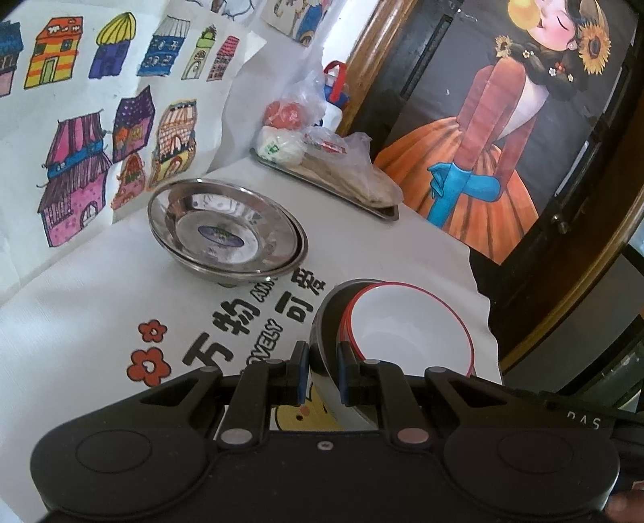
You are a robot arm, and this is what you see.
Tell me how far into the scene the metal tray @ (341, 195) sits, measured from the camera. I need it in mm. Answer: Estimated at 523 mm.
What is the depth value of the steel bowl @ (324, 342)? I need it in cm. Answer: 15.5 cm, roughly.
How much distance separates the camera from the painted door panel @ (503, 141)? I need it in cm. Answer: 76.1 cm from the camera.
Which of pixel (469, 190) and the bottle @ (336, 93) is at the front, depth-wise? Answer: The bottle @ (336, 93) is nearer.
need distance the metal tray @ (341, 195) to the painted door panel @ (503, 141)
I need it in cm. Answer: About 65.5 cm.
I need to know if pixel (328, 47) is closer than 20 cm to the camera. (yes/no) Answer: No
